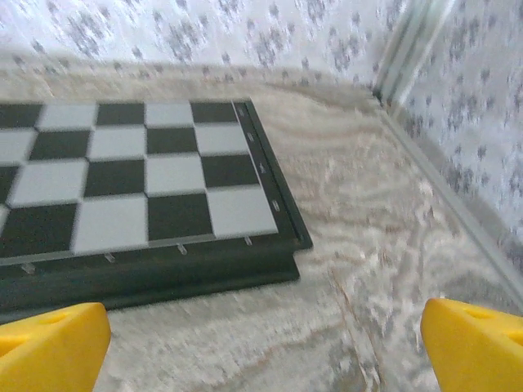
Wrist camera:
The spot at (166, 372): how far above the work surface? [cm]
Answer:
0.0 cm
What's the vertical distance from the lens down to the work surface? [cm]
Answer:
20.0 cm
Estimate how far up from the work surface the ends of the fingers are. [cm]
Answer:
11.0 cm
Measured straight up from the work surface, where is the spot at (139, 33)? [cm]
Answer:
4.0 cm
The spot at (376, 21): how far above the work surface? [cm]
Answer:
8.1 cm
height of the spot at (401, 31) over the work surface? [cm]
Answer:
7.4 cm
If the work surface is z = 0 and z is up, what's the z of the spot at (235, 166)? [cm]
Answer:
4.1 cm
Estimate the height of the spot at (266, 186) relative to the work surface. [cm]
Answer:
4.1 cm
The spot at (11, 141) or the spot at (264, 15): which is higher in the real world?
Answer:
The spot at (264, 15)
